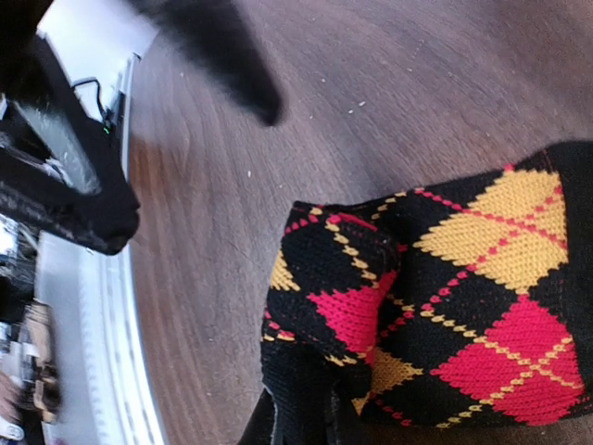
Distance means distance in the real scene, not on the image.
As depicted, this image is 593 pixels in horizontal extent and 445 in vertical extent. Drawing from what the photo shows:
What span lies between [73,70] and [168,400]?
0.54 m

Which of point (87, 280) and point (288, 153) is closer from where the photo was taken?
point (288, 153)

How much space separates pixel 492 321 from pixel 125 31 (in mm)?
582

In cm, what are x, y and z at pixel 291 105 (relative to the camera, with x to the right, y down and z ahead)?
(-0.5, -5.7, 14.8)

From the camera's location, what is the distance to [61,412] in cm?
29.7

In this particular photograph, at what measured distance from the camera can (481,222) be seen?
78mm

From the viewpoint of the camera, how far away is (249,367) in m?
0.12

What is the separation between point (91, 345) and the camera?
0.24 meters

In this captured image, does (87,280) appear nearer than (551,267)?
No

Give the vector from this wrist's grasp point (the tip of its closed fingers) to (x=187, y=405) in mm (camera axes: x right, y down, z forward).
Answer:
(-63, 46, 51)

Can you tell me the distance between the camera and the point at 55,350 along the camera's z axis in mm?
342

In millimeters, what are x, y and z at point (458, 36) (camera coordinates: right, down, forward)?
(63, -74, 100)

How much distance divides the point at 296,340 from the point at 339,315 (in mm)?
15

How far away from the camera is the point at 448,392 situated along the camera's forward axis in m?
0.07

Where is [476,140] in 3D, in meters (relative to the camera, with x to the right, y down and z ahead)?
(0.058, -0.026, 0.090)

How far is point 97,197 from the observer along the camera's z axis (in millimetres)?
66

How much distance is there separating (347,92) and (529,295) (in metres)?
0.10

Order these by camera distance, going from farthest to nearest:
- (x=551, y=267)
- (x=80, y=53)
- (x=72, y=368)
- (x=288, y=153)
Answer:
(x=80, y=53) > (x=72, y=368) > (x=288, y=153) > (x=551, y=267)

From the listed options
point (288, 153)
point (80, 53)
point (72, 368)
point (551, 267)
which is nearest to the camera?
point (551, 267)

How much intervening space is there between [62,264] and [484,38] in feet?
1.78

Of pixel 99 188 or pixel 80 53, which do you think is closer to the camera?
pixel 99 188

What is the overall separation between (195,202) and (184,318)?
2.63 inches

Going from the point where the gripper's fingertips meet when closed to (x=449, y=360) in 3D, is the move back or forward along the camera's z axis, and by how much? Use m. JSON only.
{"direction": "back", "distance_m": 0.017}

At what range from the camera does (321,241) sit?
83mm

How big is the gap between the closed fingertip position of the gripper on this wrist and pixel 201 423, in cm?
8.5

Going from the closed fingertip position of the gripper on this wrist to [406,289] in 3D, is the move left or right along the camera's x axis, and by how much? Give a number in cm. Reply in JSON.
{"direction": "right", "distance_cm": 2.9}

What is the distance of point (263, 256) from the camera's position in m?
0.14
